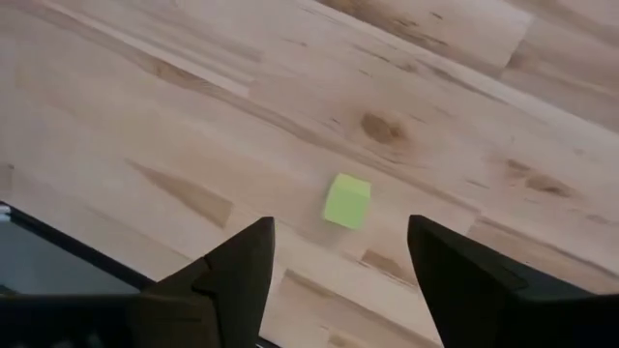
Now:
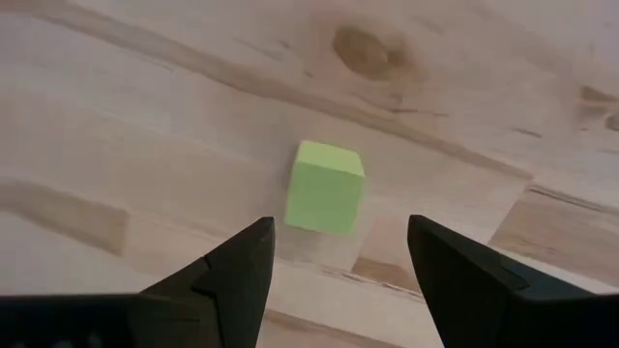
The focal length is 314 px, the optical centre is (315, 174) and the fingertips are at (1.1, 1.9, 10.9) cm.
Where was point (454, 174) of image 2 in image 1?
[429, 203]
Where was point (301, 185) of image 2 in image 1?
[333, 198]
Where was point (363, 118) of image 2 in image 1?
[375, 164]
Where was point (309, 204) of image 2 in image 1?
[336, 207]
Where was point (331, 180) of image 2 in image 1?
[350, 196]
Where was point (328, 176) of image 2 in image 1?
[348, 194]
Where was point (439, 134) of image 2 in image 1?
[421, 178]
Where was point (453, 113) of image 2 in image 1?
[429, 167]
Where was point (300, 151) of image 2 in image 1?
[336, 179]
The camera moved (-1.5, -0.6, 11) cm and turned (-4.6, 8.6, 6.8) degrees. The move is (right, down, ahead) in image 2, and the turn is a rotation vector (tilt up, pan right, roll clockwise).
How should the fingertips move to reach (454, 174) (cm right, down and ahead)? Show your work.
In image 1: (429, 203)
Lens distortion: small
Without the rotation = (429, 203) rotated by (4.6, -8.6, -6.8) degrees = (379, 167)
Disparity in x = 379 - 454 = -75 px
Pixels from centre = 379 - 315 = 64 px
Depth = (focal length · move right - pixels from centre · move ahead) / disparity = (314 · (-1.5) - 64 · 11) / (-75) = (-471 - 704) / (-75) = -1175 / (-75) = 15.7 cm
Right of the camera = (x - centre x) · depth / focal length = (454 - 315) · 15.7 / 314 = 6.9 cm
Down from the camera = (y - centre y) · depth / focal length = (174 - 174) · 15.7 / 314 = 0.0 cm
From the fingertips = (right, down, depth) - fingertips = (6.9, 0.0, 15.7) - (1.1, 1.9, 10.9) = (5.8, -1.9, 4.8) cm
Would the fingertips close on that exact spot? no
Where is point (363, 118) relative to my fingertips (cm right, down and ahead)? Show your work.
In image 1: (375, 164)
Lens distortion: small
Without the rotation = (375, 164) rotated by (4.6, -8.6, -6.8) degrees = (324, 135)
Disparity in x = 324 - 363 = -39 px
Pixels from centre = 324 - 315 = 9 px
Depth = (focal length · move right - pixels from centre · move ahead) / disparity = (314 · (-1.5) - 9 · 11) / (-39) = (-471 - 99) / (-39) = -570 / (-39) = 14.6 cm
Right of the camera = (x - centre x) · depth / focal length = (363 - 315) · 14.6 / 314 = 2.2 cm
Down from the camera = (y - centre y) · depth / focal length = (118 - 174) · 14.6 / 314 = -2.6 cm
From the fingertips = (right, down, depth) - fingertips = (2.2, -2.6, 14.6) - (1.1, 1.9, 10.9) = (1.1, -4.5, 3.7) cm
Would the fingertips close on that exact spot? no
